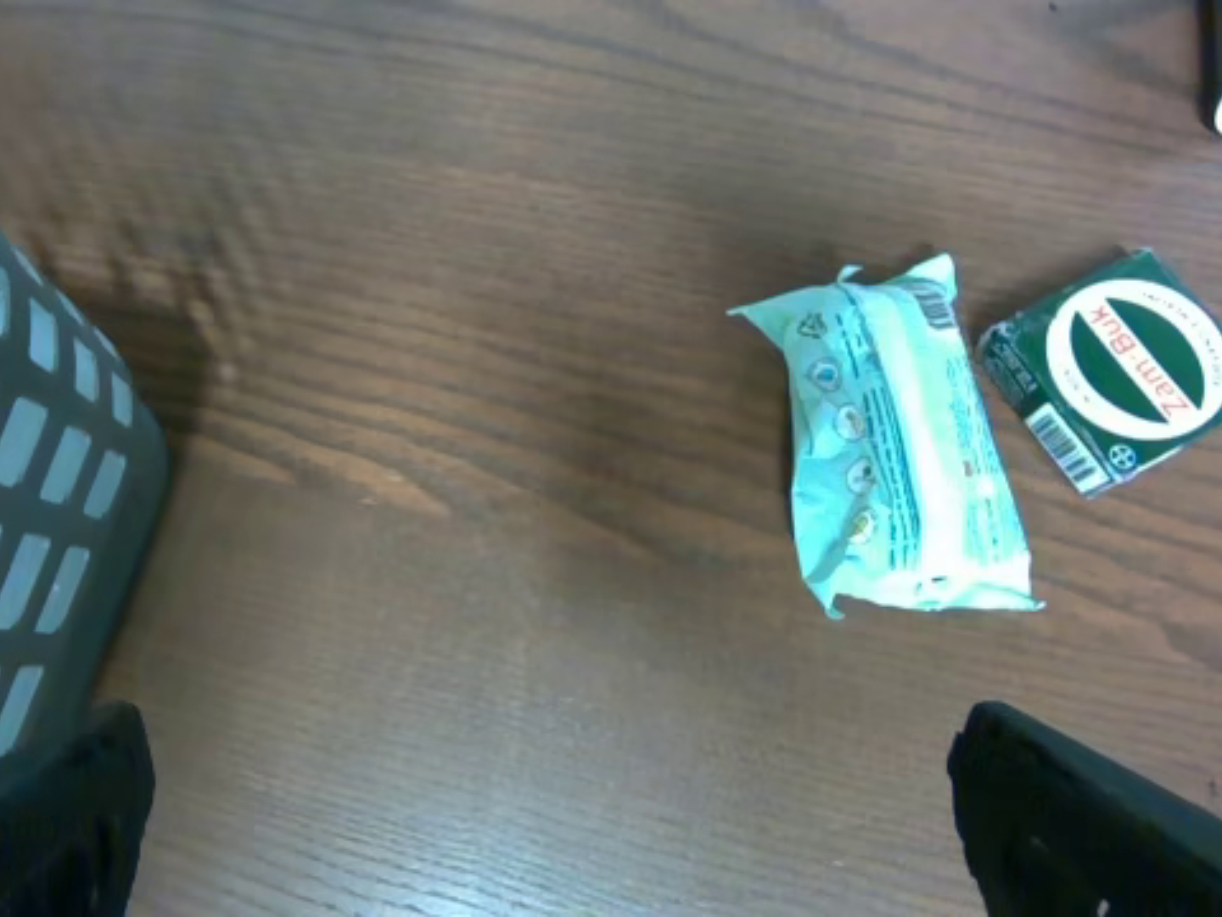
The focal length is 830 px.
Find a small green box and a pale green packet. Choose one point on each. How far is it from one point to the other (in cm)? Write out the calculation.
Small green box: at (1126, 373), depth: about 26.5 cm
Pale green packet: at (910, 538), depth: about 24.7 cm
Offset in the image plane: about 9.4 cm
Depth offset = 26.5 - 24.7 = 1.8 cm
Straight-line distance = sqrt(offset in the image plane^2 + depth offset^2) = sqrt(9.4^2 + 1.8^2) = 9.6 cm
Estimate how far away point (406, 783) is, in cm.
27.5
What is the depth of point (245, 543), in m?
0.304
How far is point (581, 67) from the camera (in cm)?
35.0
